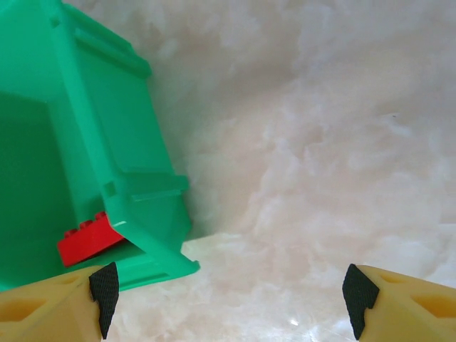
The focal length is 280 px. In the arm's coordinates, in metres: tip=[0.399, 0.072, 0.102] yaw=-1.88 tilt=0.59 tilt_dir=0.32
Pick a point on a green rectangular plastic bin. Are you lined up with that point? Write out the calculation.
Green rectangular plastic bin: pixel (117, 176)
Spot straight below the gripper: (282, 231)
Offset right in the picture ≈ -0.061 m
Offset up in the picture ≈ 0.036 m
Picture right, in the arm's axes = (cos(yaw), sin(yaw)) = (cos(-1.88), sin(-1.88)) = (-0.304, -0.953)
Picture up, in the arm's axes = (-sin(yaw), cos(yaw)) = (0.953, -0.304)
Move = offset right * picture right + offset up * picture up = -0.061 * (-0.304, -0.953) + 0.036 * (0.953, -0.304) = (0.053, 0.047) m
Goal = tip + move = (0.399, 0.072) + (0.053, 0.047) = (0.452, 0.119) m
Length of the move = sqrt(0.053^2 + 0.047^2) = 0.071 m
Lined up (within 0.02 m)? 0.071 >= 0.02, so no
